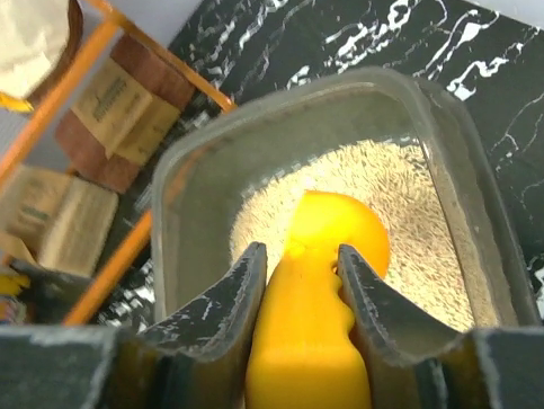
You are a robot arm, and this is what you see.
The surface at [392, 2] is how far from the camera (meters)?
0.427
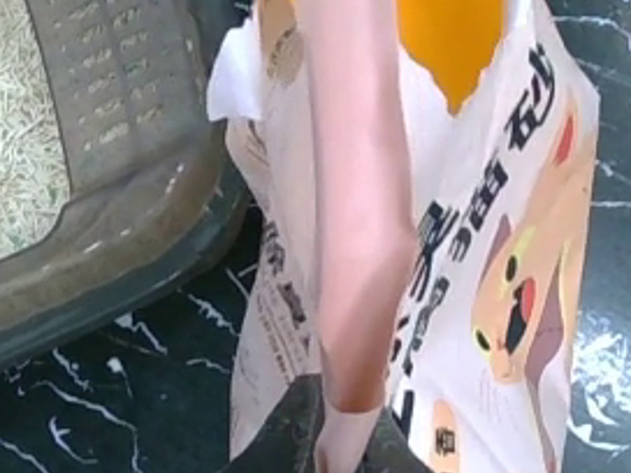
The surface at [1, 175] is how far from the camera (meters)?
0.401
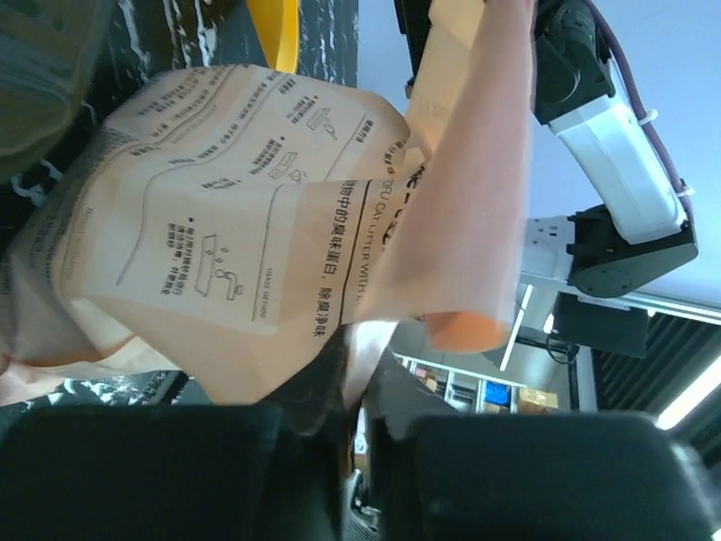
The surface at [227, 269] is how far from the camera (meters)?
0.178
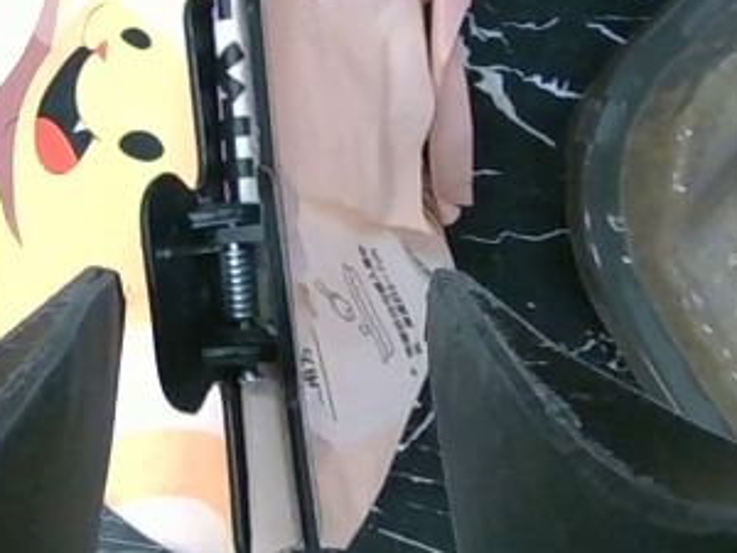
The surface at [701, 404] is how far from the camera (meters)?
0.260
